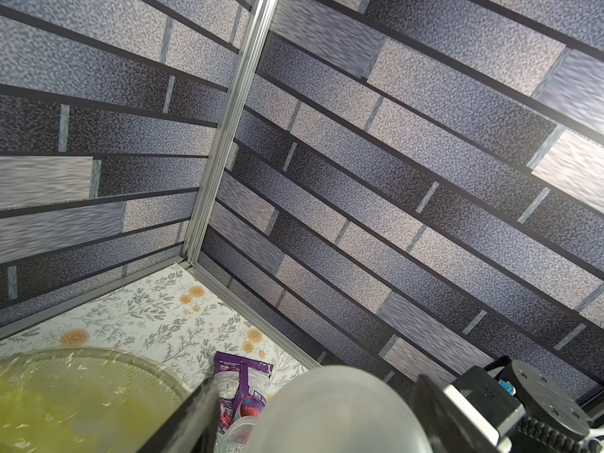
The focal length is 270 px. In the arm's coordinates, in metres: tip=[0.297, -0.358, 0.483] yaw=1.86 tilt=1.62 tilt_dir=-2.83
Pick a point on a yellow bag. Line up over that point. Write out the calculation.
Yellow bag: pixel (65, 409)
Spot straight below the gripper: (313, 386)
Offset right in the image: about -0.146 m
Offset up in the image: about 0.092 m, after correcting for the viewing angle (in raw pixels, the point is below the landing spot)
Image right, in the arm's axes = (cos(yaw), sin(yaw)) = (cos(1.86), sin(1.86)) = (-0.285, 0.958)
Image up, in the arm's axes = (-sin(yaw), cos(yaw)) = (-0.958, -0.285)
Move = offset right * image right + offset up * image up = -0.146 * (-0.285, 0.958) + 0.092 * (-0.958, -0.285) = (-0.047, -0.166) m
New position = tip + move = (0.297, -0.358) + (-0.047, -0.166) = (0.250, -0.524) m
Length of the move = sqrt((-0.047)^2 + (-0.166)^2) = 0.173 m
Lined up before the move (within 0.02 m)? 0.173 >= 0.02, so no
